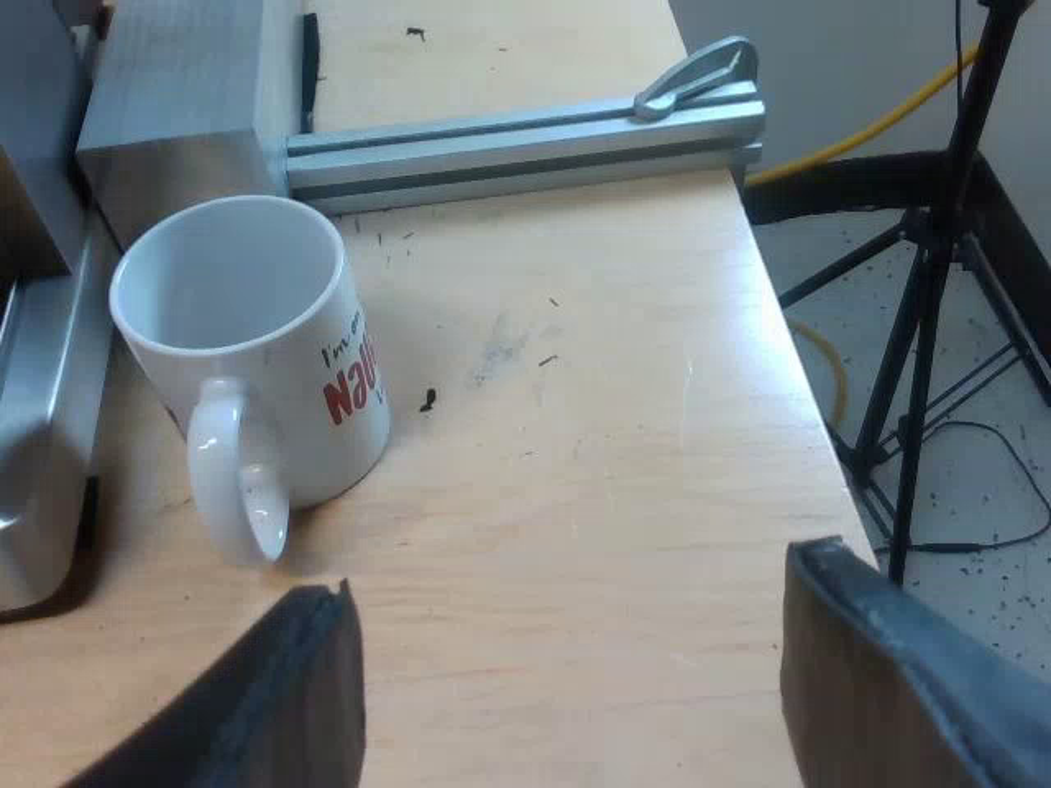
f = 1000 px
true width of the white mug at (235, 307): 7.6 centimeters
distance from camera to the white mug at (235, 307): 40.7 centimeters
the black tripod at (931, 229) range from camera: 96.5 centimeters
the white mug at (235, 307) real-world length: 12.0 centimeters
